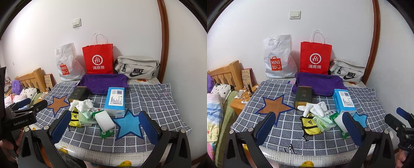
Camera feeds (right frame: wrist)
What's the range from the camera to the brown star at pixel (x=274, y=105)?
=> Approximately 372 mm.
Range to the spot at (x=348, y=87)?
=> 573 mm from the camera.
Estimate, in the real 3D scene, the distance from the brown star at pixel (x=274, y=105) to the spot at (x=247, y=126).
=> Looks like 179 mm.
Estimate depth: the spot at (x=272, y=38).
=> Approximately 384 mm.
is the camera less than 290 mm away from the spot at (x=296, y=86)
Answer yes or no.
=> no
